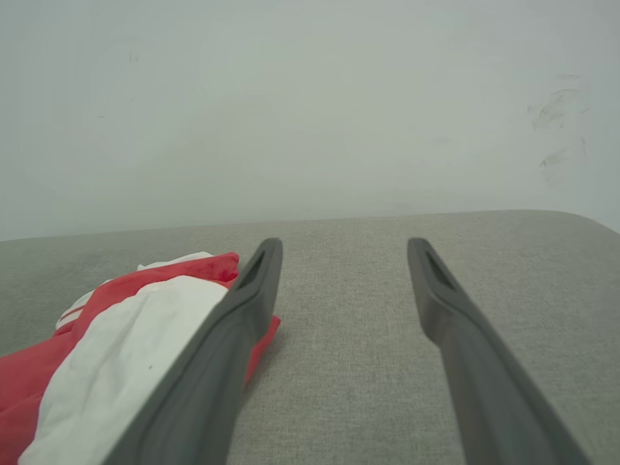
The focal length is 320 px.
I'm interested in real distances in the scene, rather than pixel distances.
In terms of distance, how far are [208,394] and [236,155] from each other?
61.5 cm

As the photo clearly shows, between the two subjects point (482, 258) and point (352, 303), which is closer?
point (352, 303)

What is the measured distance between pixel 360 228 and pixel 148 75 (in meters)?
0.49

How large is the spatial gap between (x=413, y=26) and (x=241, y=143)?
0.37 m

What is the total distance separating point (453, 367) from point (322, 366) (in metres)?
0.18

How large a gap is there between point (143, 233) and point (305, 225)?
0.836 feet

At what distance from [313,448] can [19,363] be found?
0.651 feet

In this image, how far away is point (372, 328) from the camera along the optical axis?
0.850 feet

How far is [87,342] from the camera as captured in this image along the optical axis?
7.64 inches

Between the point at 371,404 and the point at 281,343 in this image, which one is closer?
the point at 371,404

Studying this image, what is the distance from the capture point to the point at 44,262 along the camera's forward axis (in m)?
0.45

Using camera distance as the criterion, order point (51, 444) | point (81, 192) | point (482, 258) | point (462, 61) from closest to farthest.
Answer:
point (51, 444) < point (482, 258) < point (462, 61) < point (81, 192)

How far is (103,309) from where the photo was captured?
227 millimetres

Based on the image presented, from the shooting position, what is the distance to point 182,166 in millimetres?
667

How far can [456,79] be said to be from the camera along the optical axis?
51.4 cm

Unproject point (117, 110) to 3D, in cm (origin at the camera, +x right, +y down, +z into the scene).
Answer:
(-37.2, -23.8, 63.3)

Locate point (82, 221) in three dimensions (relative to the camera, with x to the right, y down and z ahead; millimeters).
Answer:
(-529, -25, 774)

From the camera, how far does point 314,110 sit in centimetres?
57.5

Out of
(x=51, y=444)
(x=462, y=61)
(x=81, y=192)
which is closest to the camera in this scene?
(x=51, y=444)

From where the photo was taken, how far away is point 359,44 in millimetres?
516

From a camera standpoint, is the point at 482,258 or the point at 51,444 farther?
the point at 482,258

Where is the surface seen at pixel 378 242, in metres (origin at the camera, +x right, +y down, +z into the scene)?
(0.085, 0.012, 0.382)

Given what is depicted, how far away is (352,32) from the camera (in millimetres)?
509
